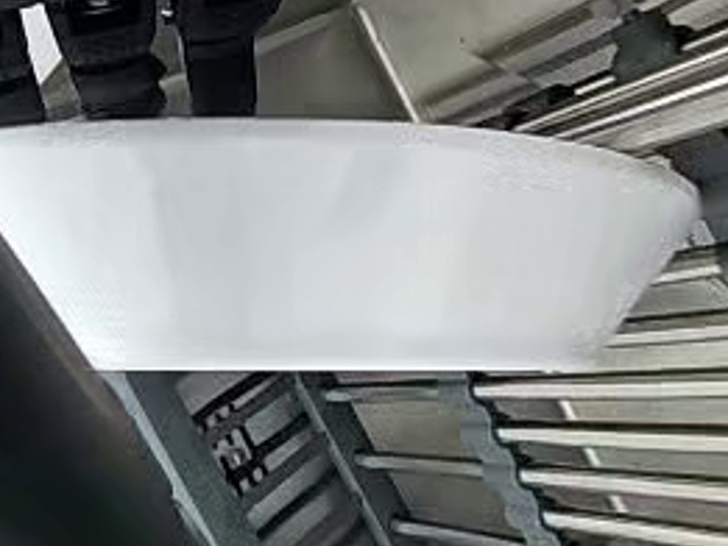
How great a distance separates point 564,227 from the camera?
12.2 centimetres

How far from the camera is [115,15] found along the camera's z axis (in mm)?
105

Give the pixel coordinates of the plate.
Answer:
(327, 246)

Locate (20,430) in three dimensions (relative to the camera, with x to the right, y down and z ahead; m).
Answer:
(-0.022, 0.010, 0.052)

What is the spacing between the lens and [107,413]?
0.061m

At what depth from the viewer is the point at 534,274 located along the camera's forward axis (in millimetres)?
124

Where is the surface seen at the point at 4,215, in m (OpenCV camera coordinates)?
(-0.049, -0.008, 0.109)

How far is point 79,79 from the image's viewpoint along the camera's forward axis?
0.408ft

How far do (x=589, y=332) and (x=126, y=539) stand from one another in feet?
0.305

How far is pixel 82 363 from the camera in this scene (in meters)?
0.059

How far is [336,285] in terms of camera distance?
11.5cm

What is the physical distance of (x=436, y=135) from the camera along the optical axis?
0.347ft
